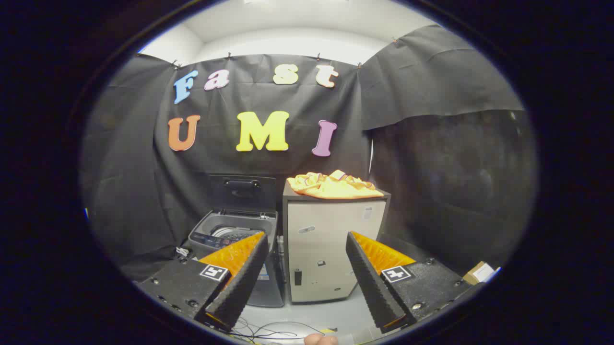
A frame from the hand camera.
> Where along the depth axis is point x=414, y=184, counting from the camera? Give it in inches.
28.8 inches.
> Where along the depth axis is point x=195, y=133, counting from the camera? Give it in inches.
34.3 inches.
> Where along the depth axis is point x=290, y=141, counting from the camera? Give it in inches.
40.6 inches.
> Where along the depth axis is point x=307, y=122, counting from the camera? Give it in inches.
40.5 inches.
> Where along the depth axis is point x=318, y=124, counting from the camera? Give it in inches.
41.2 inches.
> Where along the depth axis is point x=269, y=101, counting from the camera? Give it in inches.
37.2 inches.
